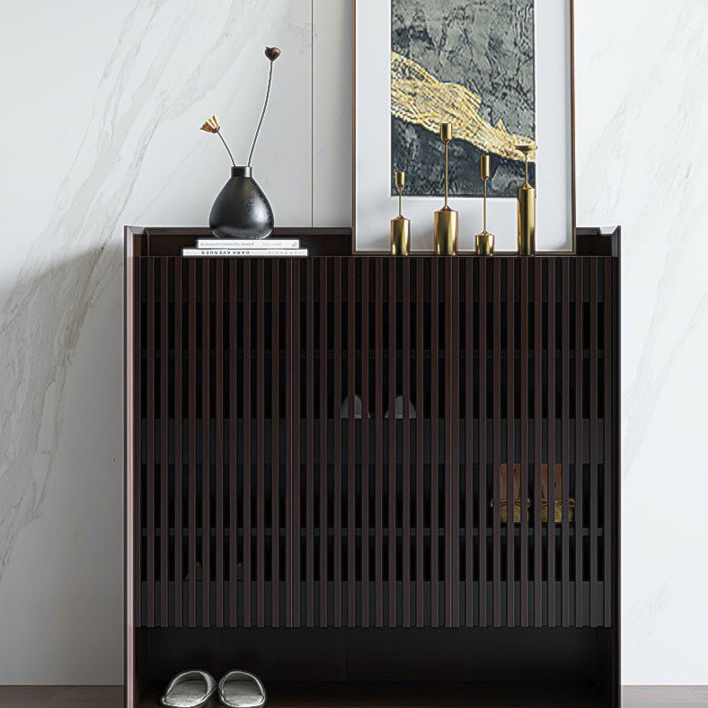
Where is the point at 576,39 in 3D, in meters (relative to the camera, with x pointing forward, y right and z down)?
(2.72, 0.60, -0.85)

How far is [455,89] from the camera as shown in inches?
106

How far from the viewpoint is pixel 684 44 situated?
271 cm

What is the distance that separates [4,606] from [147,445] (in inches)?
28.5

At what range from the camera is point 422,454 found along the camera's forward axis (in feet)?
8.16

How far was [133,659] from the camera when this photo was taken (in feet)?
8.25

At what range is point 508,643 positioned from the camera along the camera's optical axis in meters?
2.72

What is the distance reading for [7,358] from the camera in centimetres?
277

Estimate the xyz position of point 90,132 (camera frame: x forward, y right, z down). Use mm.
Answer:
(2738, -711, -597)

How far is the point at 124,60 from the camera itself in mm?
2727

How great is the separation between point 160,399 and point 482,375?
0.79m

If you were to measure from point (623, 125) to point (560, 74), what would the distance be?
224 mm

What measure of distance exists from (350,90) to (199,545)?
1.26 m

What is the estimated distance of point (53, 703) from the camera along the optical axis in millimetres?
2648

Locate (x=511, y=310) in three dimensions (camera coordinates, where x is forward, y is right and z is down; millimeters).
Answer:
(2460, 384, -106)

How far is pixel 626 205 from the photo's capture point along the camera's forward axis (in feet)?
8.96

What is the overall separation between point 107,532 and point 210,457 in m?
0.48

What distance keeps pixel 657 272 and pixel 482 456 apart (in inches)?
29.2
